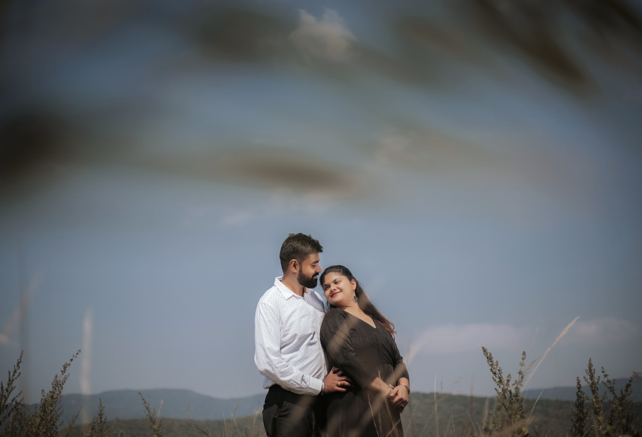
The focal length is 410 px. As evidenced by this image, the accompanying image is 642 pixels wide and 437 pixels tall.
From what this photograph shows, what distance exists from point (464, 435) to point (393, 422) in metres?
0.77

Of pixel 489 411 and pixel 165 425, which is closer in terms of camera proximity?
pixel 489 411

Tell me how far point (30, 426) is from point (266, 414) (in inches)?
80.9

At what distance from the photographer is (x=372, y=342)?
163 inches

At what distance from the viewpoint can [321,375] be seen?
4020mm

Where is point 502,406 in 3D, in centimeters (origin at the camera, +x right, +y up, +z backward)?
(137, -142, -307)

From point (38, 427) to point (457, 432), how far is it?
14.0 feet

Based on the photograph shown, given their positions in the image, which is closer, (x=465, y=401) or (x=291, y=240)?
(x=291, y=240)

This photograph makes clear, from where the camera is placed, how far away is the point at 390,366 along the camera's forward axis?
4.17m

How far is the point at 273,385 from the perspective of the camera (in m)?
3.92

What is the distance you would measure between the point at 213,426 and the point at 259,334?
26.1 ft

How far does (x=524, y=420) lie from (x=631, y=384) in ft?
6.57

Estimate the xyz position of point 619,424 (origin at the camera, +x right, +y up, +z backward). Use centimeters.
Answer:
(294, -204, -401)

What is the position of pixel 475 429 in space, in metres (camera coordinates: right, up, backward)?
(1.40, -1.91, -3.67)

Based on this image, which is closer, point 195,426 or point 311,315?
point 311,315

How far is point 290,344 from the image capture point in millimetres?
3936

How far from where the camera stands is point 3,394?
164 inches

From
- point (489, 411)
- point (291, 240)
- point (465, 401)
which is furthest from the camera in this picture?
point (465, 401)

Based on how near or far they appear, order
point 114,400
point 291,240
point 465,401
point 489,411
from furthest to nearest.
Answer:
point 465,401 > point 114,400 > point 291,240 > point 489,411

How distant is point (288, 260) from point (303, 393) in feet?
4.55

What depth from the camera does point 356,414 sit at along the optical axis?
12.4ft

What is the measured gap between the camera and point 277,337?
390 cm

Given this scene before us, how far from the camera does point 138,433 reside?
8.95 meters
